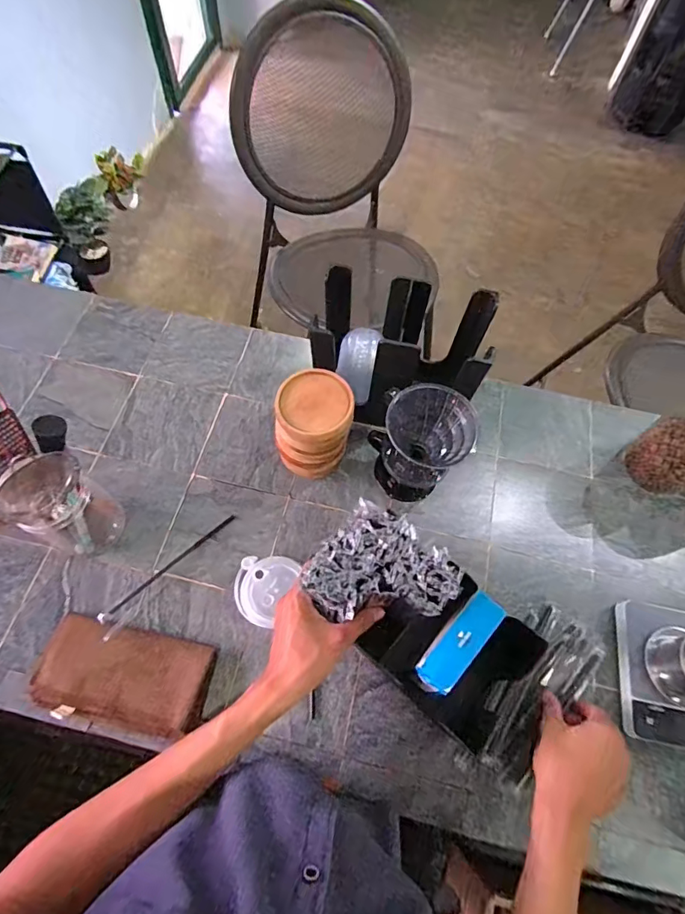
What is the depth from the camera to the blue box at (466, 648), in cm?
49.8
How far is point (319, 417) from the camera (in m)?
0.59
